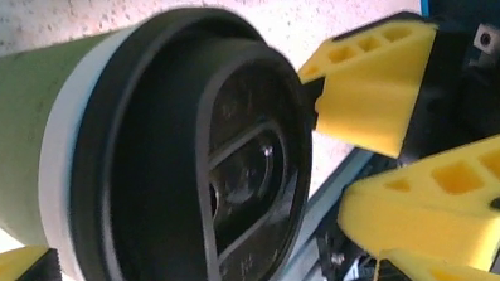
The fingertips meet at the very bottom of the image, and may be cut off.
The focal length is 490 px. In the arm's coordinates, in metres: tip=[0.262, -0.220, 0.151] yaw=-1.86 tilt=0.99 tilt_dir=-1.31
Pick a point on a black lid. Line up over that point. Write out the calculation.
Black lid: pixel (189, 178)
Spot straight below the gripper: (137, 248)
Gap right in the picture ≈ 0.004 m
Gap up in the picture ≈ 0.017 m
Picture right, in the arm's axes = (cos(yaw), sin(yaw)) = (cos(-1.86), sin(-1.86)) = (-0.285, -0.958)
Picture up, in the arm's axes = (-sin(yaw), cos(yaw)) = (0.958, -0.285)
Move = gap right · picture right + gap up · picture up = 0.004 · (-0.285, -0.958) + 0.017 · (0.958, -0.285) = (0.015, -0.009) m
New position = tip + move = (0.262, -0.220) + (0.015, -0.009) = (0.277, -0.229) m
Distance to move = √(0.015² + (-0.009)²) = 0.017 m
Lined up to begin with (within 0.02 m)? 0.017 < 0.02, so yes
